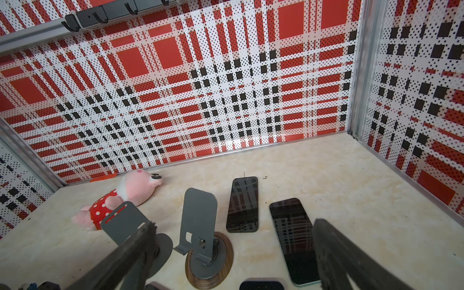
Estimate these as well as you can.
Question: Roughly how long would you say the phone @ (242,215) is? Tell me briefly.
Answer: Roughly 14.3 centimetres at its longest.

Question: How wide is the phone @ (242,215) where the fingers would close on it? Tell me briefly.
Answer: Maybe 6.9 centimetres.

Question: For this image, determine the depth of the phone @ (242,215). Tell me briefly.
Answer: It's about 36.9 centimetres away.

